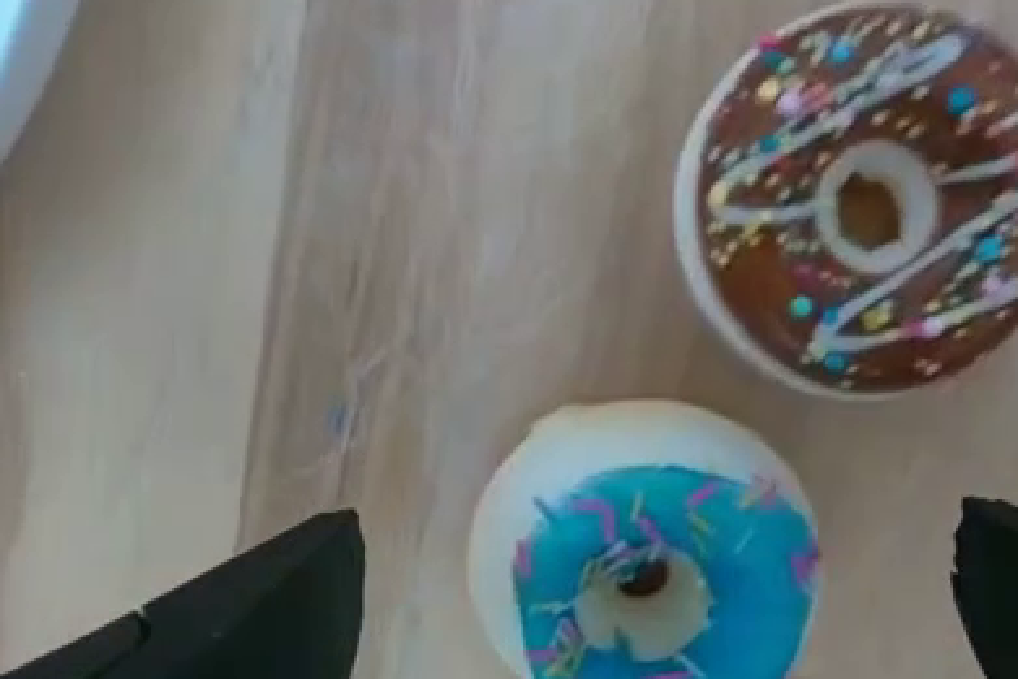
Prompt: In this image, is the tiny brown donut at pixel (876, 199) narrower than 2 centimeters?
A: No
B: Yes
Response: A

Prompt: How far away does the tiny cream donut at pixel (646, 576) sit from the point where this was shot?
A: 7.4 centimeters
B: 11.1 centimeters
Response: B

Prompt: If you measured straight from the tiny brown donut at pixel (876, 199) to the tiny cream donut at pixel (646, 576) with a ruler, what would you get?
A: 5.6 centimeters
B: 16.2 centimeters
C: 9.5 centimeters
Response: A

Prompt: So how far away from us is the tiny brown donut at pixel (876, 199) in this picture?
A: 10.1 centimeters
B: 3.4 centimeters
C: 2.0 centimeters
D: 5.9 centimeters
Response: A

